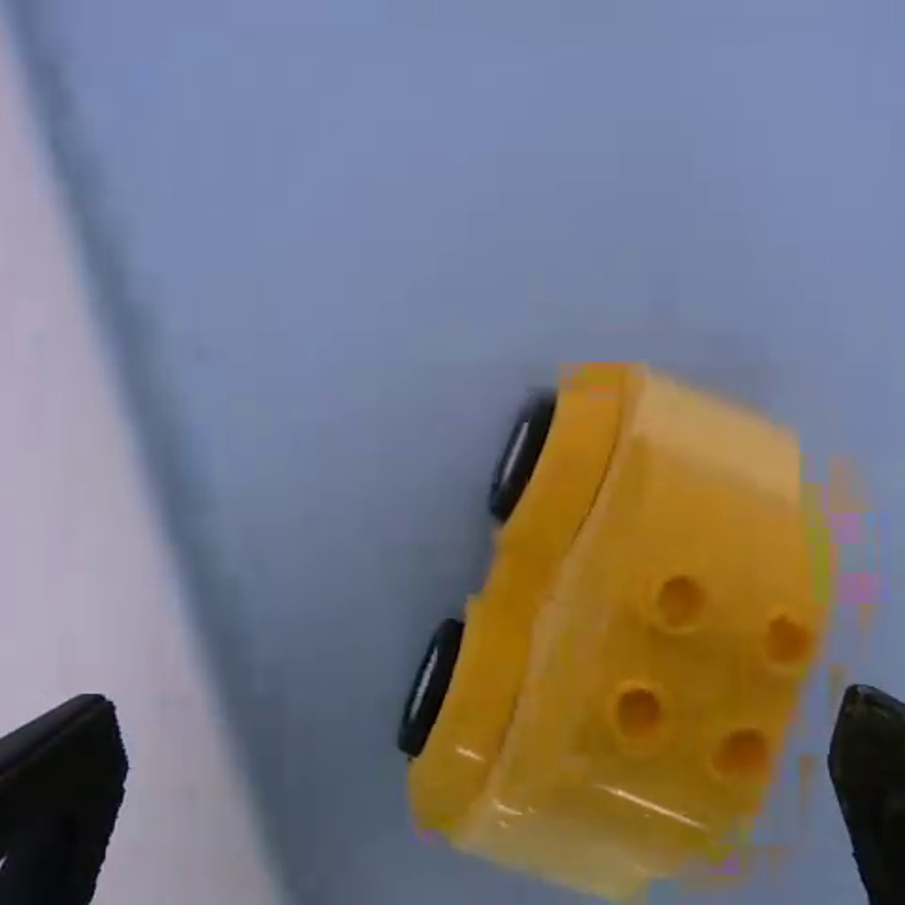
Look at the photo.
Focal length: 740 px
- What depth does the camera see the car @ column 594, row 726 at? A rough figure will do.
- 0.10 m
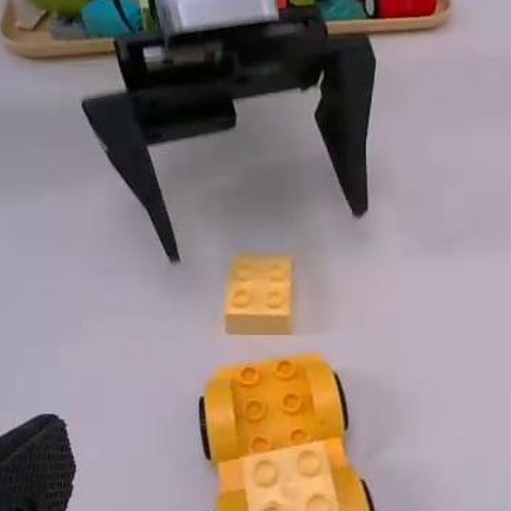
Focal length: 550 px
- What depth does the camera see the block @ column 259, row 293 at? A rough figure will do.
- 0.28 m
